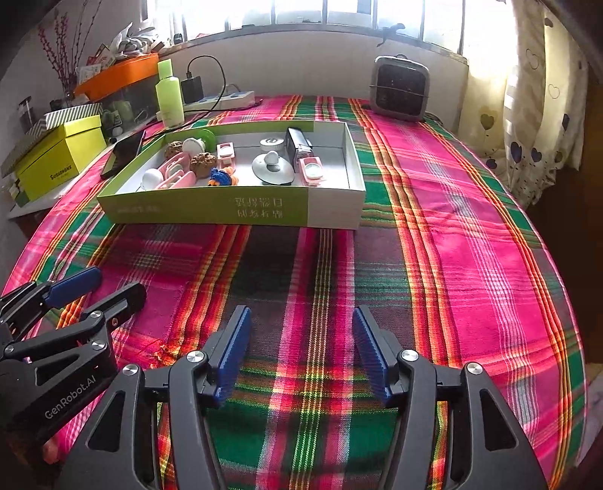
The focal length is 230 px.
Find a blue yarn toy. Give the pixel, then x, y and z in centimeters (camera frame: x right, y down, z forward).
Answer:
[222, 177], at (-6.8, -6.7, 18.9)

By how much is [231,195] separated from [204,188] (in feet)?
0.069

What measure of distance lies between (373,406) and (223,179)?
0.654ft

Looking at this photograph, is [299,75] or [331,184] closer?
[331,184]

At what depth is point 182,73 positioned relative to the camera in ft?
1.606

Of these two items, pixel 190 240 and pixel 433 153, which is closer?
pixel 190 240

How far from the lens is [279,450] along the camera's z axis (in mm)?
78

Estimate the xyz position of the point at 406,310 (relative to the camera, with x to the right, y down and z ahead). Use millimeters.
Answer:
(64, 34, 126)

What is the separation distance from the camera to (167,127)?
14.72 inches

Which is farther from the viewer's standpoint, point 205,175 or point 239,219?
point 205,175

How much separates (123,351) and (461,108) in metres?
0.893

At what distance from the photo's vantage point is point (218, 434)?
0.269ft

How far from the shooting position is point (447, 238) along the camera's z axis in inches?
6.45

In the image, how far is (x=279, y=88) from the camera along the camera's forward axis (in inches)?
21.26

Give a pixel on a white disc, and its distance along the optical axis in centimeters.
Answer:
(271,168), 19.6 centimeters

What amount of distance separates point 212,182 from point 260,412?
0.179m

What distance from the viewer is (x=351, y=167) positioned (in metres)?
0.200

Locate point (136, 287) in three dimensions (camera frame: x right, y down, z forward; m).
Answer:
(-0.105, 0.022, 0.122)

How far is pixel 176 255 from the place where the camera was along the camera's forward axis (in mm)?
157
